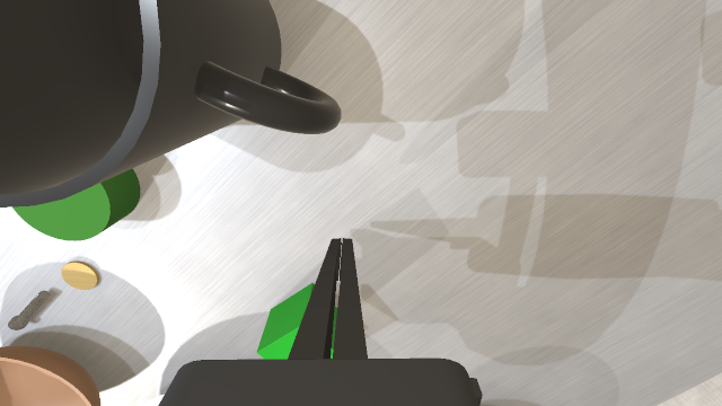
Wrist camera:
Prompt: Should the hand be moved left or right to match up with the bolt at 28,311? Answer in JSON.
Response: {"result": "left"}

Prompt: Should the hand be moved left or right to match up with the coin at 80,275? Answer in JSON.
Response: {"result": "left"}

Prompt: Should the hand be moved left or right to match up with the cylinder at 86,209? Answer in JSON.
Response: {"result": "left"}

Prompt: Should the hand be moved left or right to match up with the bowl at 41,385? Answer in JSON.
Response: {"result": "left"}

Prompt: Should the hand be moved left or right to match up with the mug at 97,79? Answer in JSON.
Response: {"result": "left"}

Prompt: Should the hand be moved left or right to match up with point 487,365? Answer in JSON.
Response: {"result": "right"}

